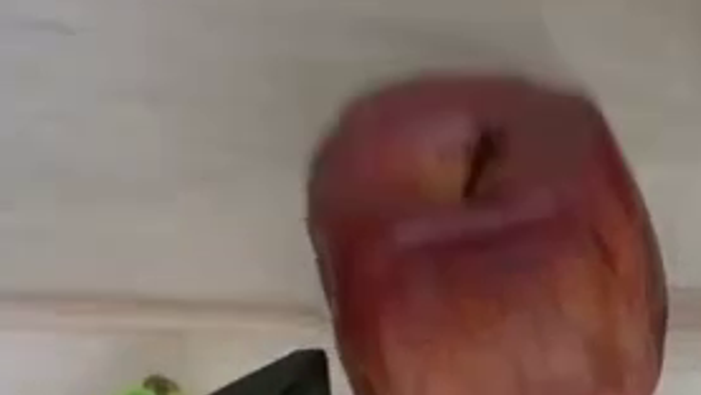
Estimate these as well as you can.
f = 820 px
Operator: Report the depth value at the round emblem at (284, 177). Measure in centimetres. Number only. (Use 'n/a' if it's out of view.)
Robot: n/a
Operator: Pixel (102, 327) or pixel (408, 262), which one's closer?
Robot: pixel (408, 262)
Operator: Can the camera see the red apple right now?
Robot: yes
